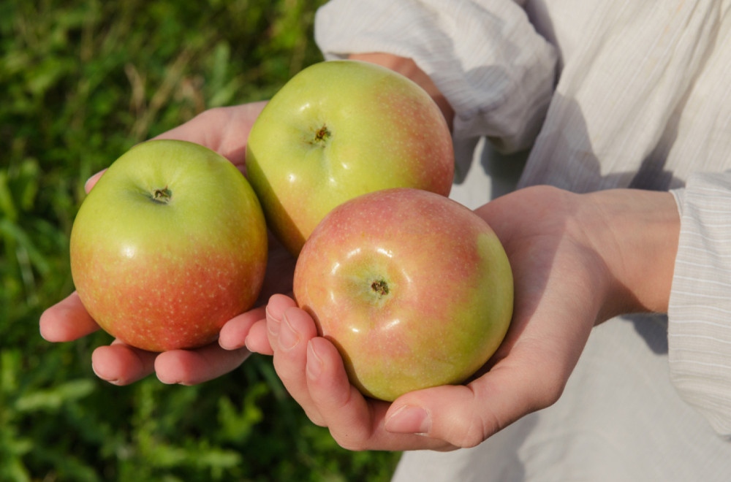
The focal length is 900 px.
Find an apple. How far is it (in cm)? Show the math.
Pixel: (406, 289)
Endpoints: (311, 236), (500, 342)
Size in pixels = sqrt((500 - 311)^2 + (342 - 236)^2) = 217 px
True size ≈ 8.0 cm
Depth = focal length * true size / size in pixels = 900 * 8.0 / 217 = 33.2 cm
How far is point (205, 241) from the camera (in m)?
0.351
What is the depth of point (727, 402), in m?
0.348
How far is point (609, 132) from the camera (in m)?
0.392
